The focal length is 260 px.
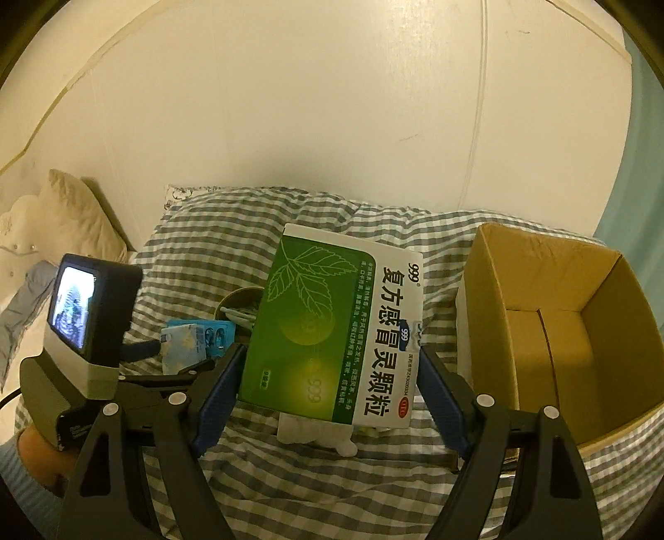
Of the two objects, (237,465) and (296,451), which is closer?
(237,465)

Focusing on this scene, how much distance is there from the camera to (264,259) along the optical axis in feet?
1.029

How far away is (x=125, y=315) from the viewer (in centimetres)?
10.6

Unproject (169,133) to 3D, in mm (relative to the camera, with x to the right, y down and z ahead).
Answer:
(-311, -274, 354)

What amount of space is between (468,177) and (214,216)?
0.378 meters

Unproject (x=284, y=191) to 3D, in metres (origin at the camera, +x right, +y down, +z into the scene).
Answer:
(-0.082, -0.144, 0.405)

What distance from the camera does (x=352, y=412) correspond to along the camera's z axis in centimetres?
9.4

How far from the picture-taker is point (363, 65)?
25.0 centimetres

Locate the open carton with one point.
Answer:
(560, 332)

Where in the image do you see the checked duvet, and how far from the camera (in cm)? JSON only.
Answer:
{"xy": [291, 478], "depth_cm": 13.7}

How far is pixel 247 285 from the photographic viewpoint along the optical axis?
299mm

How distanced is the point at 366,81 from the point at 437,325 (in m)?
0.320

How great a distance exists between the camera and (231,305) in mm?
277

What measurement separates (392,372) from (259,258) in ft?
0.808

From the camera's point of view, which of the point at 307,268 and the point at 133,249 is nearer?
the point at 307,268

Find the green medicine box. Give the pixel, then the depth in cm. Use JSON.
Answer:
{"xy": [332, 328], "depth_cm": 10.5}

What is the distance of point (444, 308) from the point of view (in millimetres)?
260

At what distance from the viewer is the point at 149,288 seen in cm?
29.6

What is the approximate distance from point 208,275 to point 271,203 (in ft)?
0.439
